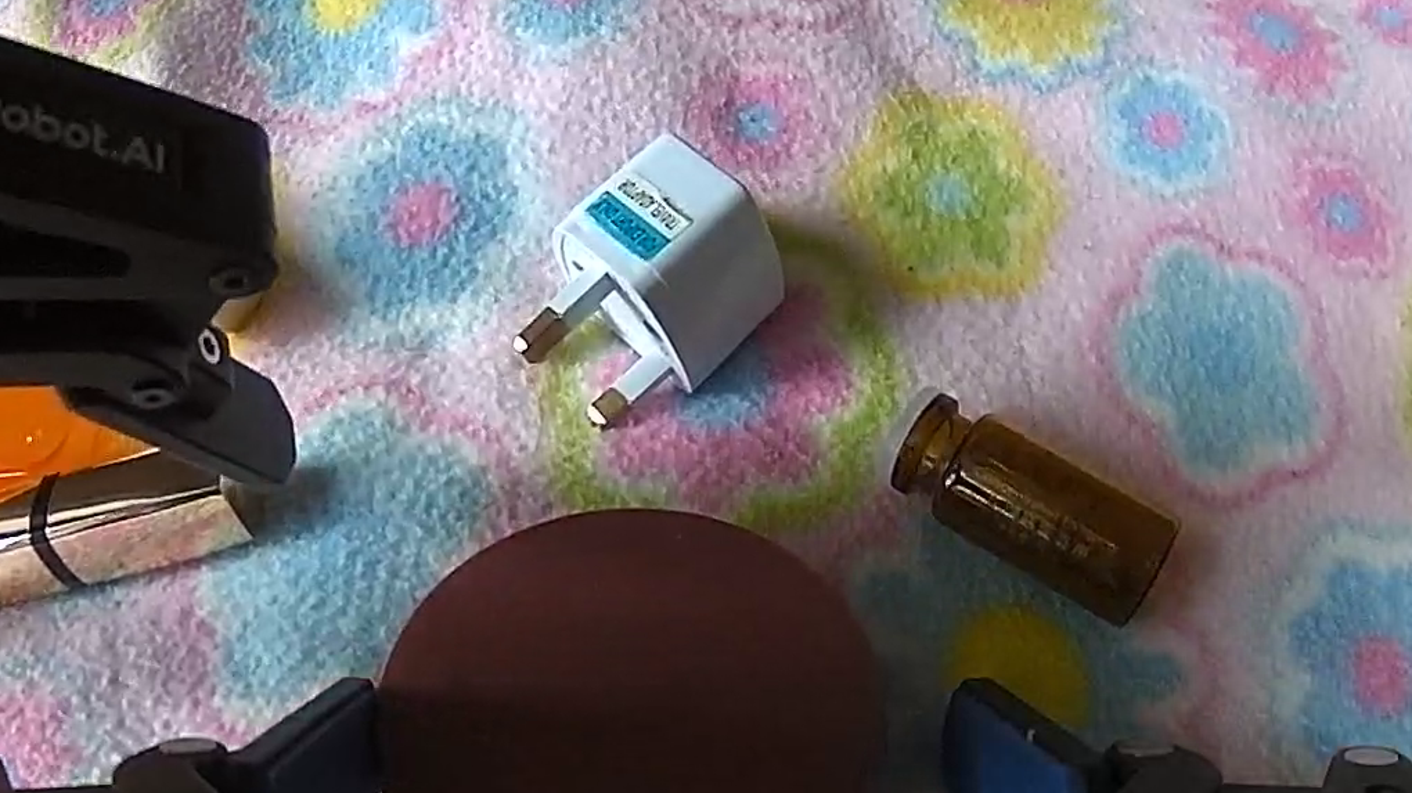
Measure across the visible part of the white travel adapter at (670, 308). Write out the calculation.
Actual size: about 4.0 cm
Edge pixels: (571, 213), (724, 360)
Apparent size = sqrt((724 - 571)^2 + (360 - 213)^2) = 212 px
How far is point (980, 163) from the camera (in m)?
0.22
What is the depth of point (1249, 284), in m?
0.20
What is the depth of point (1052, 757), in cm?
10.1
